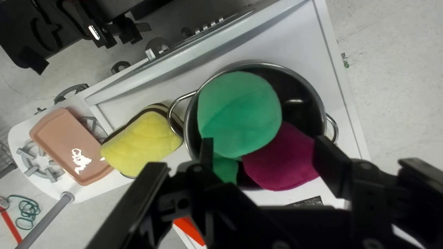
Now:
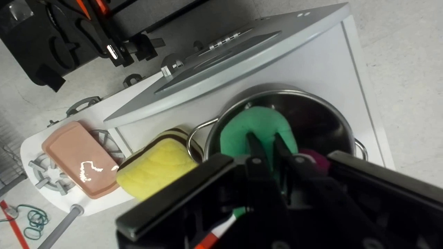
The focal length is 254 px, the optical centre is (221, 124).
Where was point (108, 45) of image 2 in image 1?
[89, 26]
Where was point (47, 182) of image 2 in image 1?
[37, 169]
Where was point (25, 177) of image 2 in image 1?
[15, 166]
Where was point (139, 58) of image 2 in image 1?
[123, 41]
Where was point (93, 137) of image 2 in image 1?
[82, 124]
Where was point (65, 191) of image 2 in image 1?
[54, 179]
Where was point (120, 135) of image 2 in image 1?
[102, 113]
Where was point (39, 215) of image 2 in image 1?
[31, 206]
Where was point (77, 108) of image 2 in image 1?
[65, 96]
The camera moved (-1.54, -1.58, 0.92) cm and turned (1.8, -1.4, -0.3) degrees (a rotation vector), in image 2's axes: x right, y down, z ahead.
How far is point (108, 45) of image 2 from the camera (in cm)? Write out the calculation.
Match in image 1: (89, 26)
Lens distortion: small
With the camera's turn undone = (89, 26) rotated by (-1.8, 1.4, 0.3) degrees = (99, 36)
Shift in x = 99 - 108 = -9 px, too small to triangulate
Depth: about 32.3 cm
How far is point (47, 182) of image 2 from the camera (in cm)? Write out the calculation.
Match in image 1: (37, 169)
Lens distortion: small
With the camera's turn undone = (37, 169) rotated by (-1.8, 1.4, 0.3) degrees = (45, 175)
Shift in y = 175 - 182 = -7 px, too small to triangulate
Depth: about 76.7 cm
